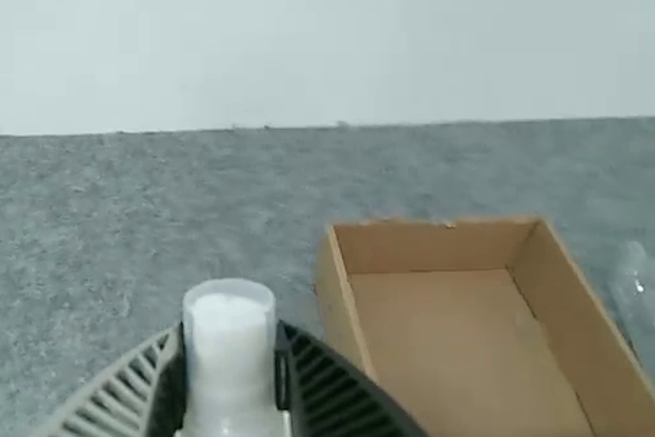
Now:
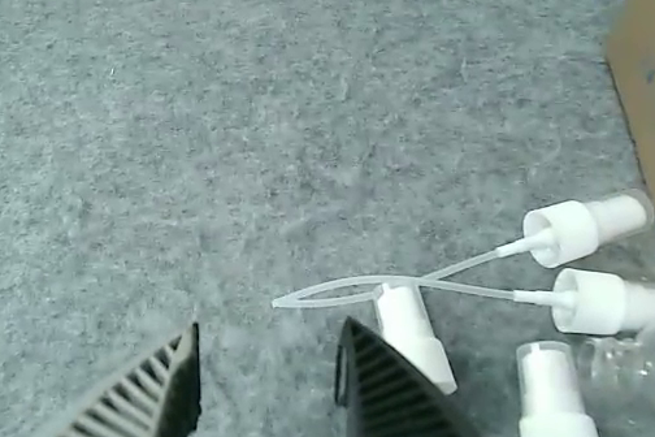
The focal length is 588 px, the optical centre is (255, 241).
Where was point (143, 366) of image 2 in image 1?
on the gripper
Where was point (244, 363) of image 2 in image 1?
out of view
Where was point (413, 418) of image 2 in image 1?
on the gripper
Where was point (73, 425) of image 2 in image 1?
on the gripper
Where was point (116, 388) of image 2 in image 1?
on the gripper
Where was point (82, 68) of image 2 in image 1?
out of view
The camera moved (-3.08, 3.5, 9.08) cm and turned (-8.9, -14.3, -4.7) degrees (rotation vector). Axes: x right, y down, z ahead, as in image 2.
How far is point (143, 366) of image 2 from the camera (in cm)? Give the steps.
Match in image 1: it moves with the camera, so can't triangulate
Depth by eye ≈ 11.1 cm
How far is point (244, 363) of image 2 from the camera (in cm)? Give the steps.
Match in image 1: out of view, so can't triangulate
Depth by eye ≈ 21.5 cm
